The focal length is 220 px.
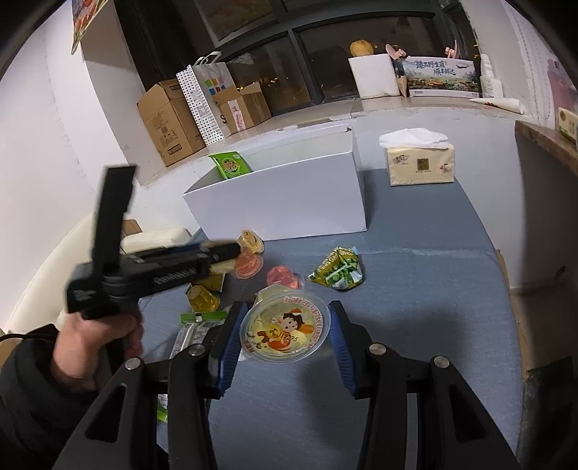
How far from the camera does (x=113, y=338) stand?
123 mm

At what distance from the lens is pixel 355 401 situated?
14.6 cm

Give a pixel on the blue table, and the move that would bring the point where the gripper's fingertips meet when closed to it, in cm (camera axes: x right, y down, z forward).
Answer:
(415, 289), offset (13.8, 0.6, 7.6)

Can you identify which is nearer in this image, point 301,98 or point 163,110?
point 163,110

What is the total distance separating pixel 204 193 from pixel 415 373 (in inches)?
13.69

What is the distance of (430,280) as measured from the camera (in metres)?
0.21

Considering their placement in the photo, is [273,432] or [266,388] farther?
[266,388]

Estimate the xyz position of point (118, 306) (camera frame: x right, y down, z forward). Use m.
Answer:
(-0.122, 0.041, 0.125)

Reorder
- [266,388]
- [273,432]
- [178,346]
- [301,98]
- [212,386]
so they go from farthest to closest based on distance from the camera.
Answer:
[301,98], [178,346], [266,388], [273,432], [212,386]

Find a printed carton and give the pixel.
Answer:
[443, 78]

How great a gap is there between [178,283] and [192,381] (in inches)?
3.98

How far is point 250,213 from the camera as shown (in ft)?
1.10

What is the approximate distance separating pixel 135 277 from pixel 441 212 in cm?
38.1

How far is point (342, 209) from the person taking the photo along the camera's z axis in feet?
0.95

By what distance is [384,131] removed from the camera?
0.43 metres

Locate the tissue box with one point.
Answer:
[421, 163]

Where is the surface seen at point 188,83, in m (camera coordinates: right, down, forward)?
(-0.409, -0.706, 0.680)

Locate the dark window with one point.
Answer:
(318,54)

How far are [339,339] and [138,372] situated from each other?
0.08 metres

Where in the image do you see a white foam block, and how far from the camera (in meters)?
[374,76], 0.585 meters

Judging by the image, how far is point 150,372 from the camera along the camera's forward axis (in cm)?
6.4

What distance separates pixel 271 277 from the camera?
25.9 cm

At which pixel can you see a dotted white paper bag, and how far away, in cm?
(204, 101), 74.0 cm
